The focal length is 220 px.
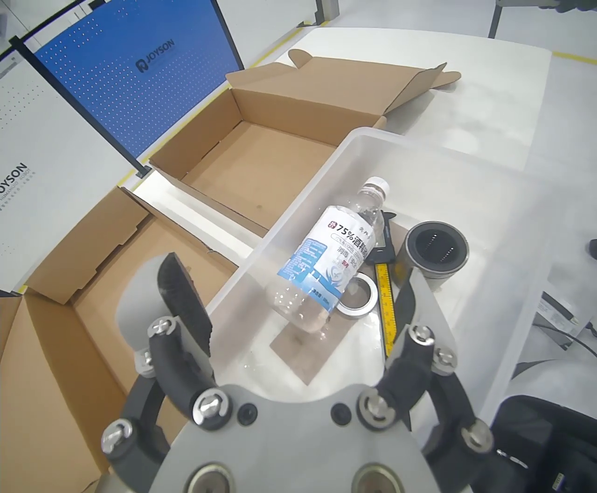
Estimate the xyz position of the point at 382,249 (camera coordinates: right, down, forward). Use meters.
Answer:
(0.101, -0.007, 0.254)

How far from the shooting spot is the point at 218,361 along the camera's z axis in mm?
234

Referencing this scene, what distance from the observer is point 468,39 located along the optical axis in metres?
0.433

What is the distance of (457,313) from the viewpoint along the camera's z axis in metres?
0.221

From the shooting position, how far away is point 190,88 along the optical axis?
6.606ft

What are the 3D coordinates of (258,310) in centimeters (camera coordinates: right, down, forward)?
(-4.0, 6.3, 25.6)

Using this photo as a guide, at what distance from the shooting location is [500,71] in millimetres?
367

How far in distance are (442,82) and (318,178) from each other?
368 mm

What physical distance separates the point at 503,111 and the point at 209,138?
51.0 cm

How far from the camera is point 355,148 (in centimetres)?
23.9

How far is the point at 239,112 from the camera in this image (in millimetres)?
455

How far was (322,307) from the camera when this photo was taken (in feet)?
0.628

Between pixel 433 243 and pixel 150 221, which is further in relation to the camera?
pixel 150 221

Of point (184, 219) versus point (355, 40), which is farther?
point (355, 40)

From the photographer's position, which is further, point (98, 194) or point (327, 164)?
point (98, 194)

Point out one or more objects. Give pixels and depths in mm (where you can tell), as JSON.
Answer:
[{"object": "flat metal ring", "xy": [357, 296]}, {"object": "brown flat plate", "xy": [305, 348], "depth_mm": 241}, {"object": "clear bottle", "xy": [327, 252]}, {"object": "dark metal cylinder", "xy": [436, 249], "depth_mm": 204}]

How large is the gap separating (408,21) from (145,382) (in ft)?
10.829

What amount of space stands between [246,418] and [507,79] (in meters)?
0.611
